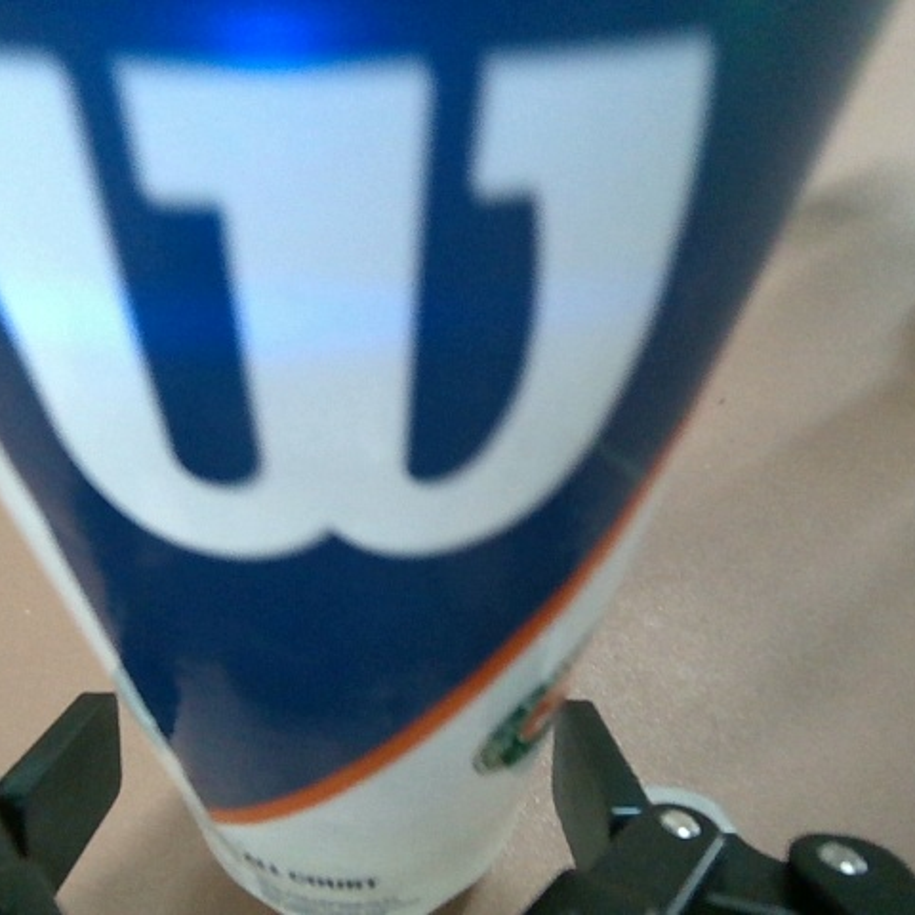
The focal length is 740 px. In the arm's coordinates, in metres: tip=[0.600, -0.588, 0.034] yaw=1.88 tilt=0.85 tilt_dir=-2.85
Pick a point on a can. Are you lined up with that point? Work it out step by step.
Can: at (380, 382)
Spot straight below the gripper: (345, 802)
Gap right in the picture ≈ 0.009 m
Gap up in the picture ≈ -0.018 m (as if seen from straight overhead; perspective puts the point's pixel above the landing spot)
Picture right, in the arm's axes = (cos(yaw), sin(yaw)) = (cos(1.88), sin(1.88)) = (-0.304, 0.953)
Picture up, in the arm's axes = (-sin(yaw), cos(yaw)) = (-0.953, -0.304)
Move = gap right * picture right + gap up * picture up = 0.009 * (-0.304, 0.953) + (-0.018) * (-0.953, -0.304) = (0.014, 0.014) m
Target = tip + move = (0.600, -0.588) + (0.014, 0.014) = (0.614, -0.574) m
Length of the move = sqrt(0.014^2 + 0.014^2) = 0.01980 m
Lined up (within 0.02 m)? 0.01980 < 0.02, so yes
